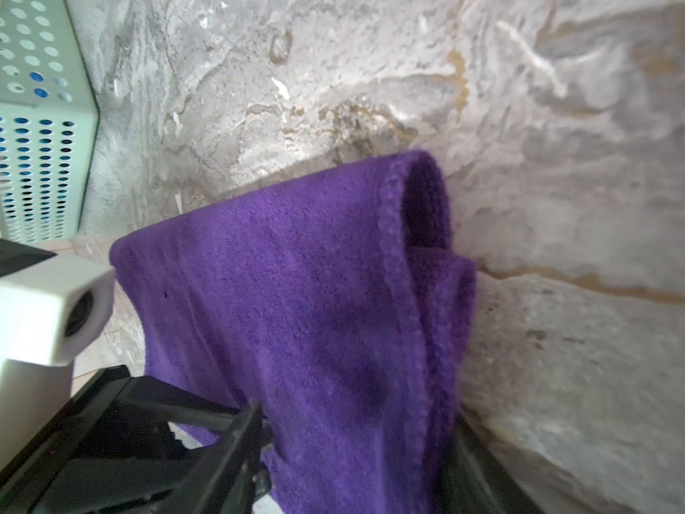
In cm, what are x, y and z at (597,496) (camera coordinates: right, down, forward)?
(6.3, 5.5, 7.1)

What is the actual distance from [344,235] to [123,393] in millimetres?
145

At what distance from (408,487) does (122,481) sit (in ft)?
0.360

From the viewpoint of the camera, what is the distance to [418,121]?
8.3 centimetres

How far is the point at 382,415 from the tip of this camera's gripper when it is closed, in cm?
1.3

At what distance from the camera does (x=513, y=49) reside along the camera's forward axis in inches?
2.57

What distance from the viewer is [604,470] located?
6.9 centimetres

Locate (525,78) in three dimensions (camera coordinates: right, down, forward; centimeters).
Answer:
(4.3, -3.9, 6.5)

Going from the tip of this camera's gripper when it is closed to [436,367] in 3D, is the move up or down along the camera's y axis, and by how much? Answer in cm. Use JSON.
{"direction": "up", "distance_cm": 2.1}

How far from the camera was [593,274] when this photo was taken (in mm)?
63

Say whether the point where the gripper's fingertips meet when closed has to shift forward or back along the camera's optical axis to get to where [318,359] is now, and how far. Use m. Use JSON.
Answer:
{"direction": "forward", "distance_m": 0.020}

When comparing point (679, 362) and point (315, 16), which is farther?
point (315, 16)

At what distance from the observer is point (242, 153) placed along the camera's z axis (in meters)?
0.142

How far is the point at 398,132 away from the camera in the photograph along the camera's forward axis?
0.088 metres

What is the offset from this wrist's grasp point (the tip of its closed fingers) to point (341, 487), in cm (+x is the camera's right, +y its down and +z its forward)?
(-0.1, 3.9, 2.4)

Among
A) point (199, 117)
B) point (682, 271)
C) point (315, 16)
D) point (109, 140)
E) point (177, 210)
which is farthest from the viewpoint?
point (109, 140)

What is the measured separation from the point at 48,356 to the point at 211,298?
0.065 m

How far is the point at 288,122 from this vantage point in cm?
11.7

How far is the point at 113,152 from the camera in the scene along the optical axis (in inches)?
11.01

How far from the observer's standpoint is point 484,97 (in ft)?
0.233

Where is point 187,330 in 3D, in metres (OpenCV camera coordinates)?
(-0.102, 0.045, 0.193)

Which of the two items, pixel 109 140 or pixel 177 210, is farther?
pixel 109 140

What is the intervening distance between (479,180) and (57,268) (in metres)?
0.155

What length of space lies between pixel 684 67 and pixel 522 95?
25 millimetres

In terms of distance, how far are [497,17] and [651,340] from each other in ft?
0.247

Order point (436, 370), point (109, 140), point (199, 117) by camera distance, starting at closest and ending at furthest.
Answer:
point (436, 370)
point (199, 117)
point (109, 140)

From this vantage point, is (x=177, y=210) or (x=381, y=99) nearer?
(x=381, y=99)
